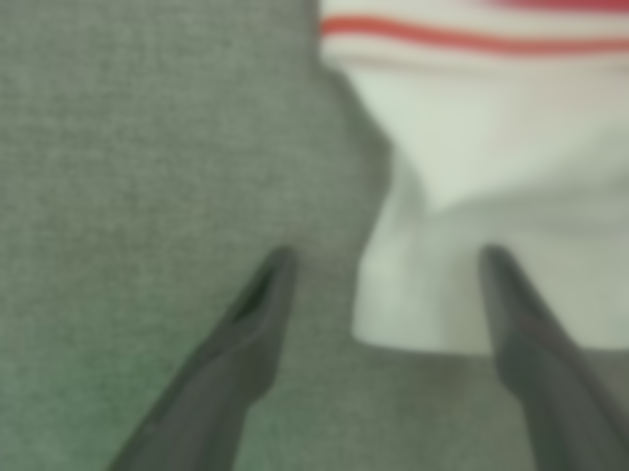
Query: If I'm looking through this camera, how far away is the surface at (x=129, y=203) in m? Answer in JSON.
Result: {"value_m": 0.098}
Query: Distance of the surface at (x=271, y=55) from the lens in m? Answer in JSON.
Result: {"value_m": 0.106}
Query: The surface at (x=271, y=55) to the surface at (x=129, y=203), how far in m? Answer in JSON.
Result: {"value_m": 0.045}
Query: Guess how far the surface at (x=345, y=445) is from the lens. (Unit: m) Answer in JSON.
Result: {"value_m": 0.108}
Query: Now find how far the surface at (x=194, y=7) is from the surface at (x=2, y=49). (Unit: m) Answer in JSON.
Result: {"value_m": 0.039}
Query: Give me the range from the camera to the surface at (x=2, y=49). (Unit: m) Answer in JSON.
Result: {"value_m": 0.099}
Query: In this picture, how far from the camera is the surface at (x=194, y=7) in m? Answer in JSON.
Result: {"value_m": 0.105}
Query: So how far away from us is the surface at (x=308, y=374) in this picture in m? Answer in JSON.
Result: {"value_m": 0.105}
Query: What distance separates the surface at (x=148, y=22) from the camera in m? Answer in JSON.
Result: {"value_m": 0.103}
